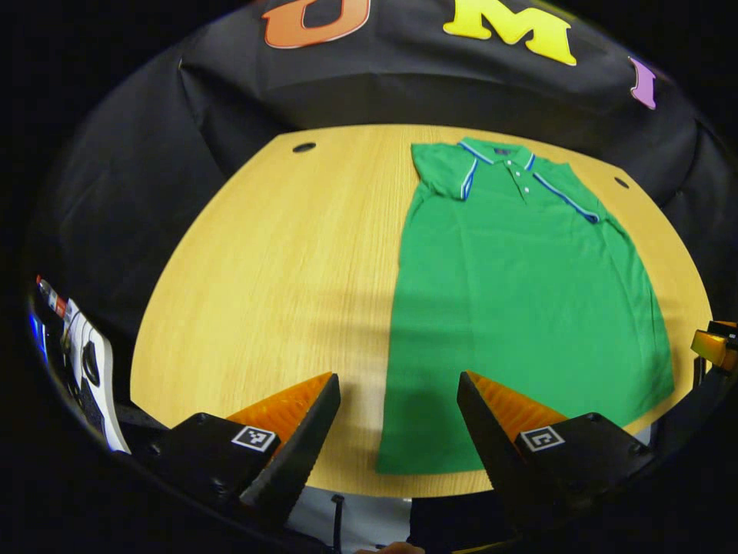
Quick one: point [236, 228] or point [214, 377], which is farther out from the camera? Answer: Point [236, 228] is farther.
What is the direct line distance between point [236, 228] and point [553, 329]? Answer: Just about 16.6 inches.
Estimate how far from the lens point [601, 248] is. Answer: 8.9 inches.
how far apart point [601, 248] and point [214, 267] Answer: 20.9 inches or so.
